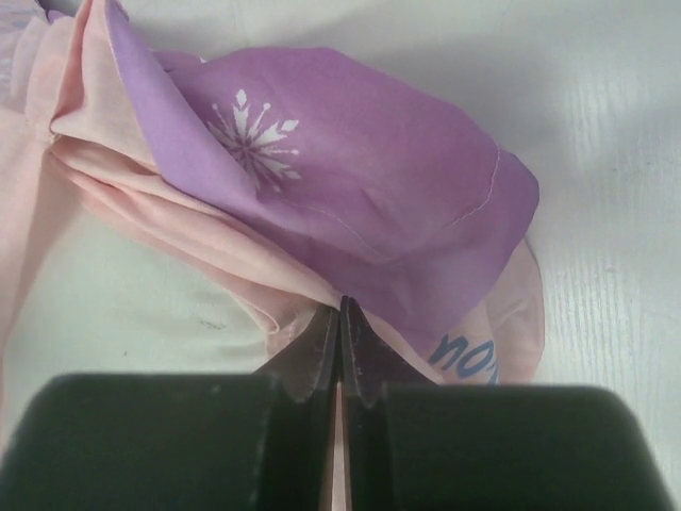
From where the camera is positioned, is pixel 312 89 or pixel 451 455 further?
pixel 312 89

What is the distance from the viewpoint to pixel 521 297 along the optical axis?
0.205 meters

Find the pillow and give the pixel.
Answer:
[129,309]

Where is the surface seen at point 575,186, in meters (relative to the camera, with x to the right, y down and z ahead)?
(0.115, -0.034, 0.201)

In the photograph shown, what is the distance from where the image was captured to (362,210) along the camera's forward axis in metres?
0.173

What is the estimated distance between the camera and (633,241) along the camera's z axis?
7.47 inches

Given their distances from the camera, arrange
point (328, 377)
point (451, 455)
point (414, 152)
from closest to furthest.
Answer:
1. point (451, 455)
2. point (328, 377)
3. point (414, 152)

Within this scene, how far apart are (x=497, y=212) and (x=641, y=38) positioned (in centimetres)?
9.9

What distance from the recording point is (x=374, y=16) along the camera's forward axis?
9.51 inches

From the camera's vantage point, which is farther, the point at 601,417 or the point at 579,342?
the point at 579,342

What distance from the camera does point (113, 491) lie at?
28 mm

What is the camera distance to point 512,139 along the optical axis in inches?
8.40

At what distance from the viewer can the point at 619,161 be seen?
0.623 feet

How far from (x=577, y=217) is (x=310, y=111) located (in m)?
0.139

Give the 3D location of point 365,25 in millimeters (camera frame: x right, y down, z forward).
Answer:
(14, -137, 245)

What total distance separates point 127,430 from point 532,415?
0.100 ft

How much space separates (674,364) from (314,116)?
20.0 centimetres

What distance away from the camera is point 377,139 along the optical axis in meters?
0.170
